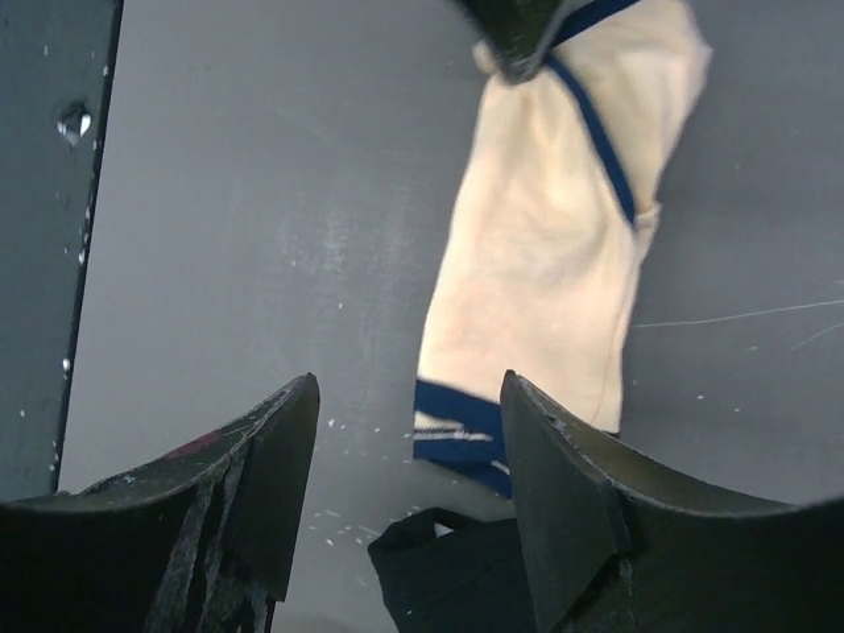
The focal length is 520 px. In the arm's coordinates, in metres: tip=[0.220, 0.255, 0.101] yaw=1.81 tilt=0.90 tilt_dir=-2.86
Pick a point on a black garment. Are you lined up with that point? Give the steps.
Black garment: pixel (458, 580)
Going straight down, the gripper lands at: (420, 371)
Error right in the picture ≈ 0.017 m
Error up in the picture ≈ -0.086 m
Picture right, in the arm's axes = (cos(yaw), sin(yaw)) = (cos(1.81), sin(1.81)) = (-0.237, 0.972)
Picture up, in the arm's axes = (-sin(yaw), cos(yaw)) = (-0.972, -0.237)
Move = error right · picture right + error up · picture up = 0.017 · (-0.237, 0.972) + (-0.086) · (-0.972, -0.237) = (0.080, 0.037) m
New position = tip + move = (0.220, 0.255) + (0.080, 0.037) = (0.300, 0.292) m
Distance to move = √(0.080² + 0.037²) = 0.088 m
Lined up (within 0.02 m)? 0.088 ≥ 0.02, so no
